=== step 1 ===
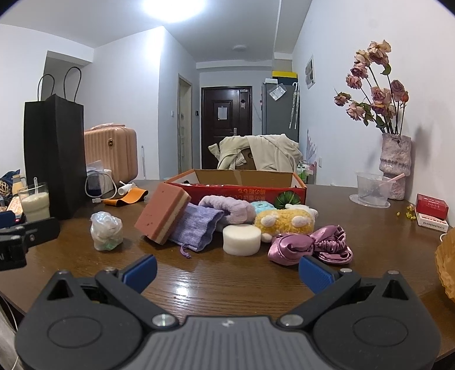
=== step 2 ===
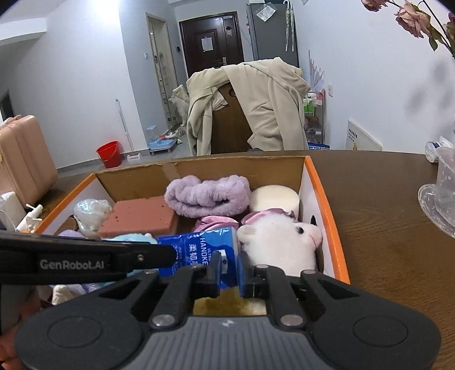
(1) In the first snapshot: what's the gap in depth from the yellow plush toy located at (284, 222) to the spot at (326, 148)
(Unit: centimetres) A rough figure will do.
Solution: Around 143cm, I think.
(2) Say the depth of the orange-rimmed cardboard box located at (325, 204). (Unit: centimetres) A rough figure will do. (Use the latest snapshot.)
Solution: Roughly 17cm from the viewpoint.
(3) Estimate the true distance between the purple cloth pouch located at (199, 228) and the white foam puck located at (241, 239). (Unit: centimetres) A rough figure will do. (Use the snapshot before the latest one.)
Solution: Roughly 7cm in a straight line.
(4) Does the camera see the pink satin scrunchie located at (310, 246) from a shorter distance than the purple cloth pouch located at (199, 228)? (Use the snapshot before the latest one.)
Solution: Yes.
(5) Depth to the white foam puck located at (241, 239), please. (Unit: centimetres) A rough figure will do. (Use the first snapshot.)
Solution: 31cm from the camera.
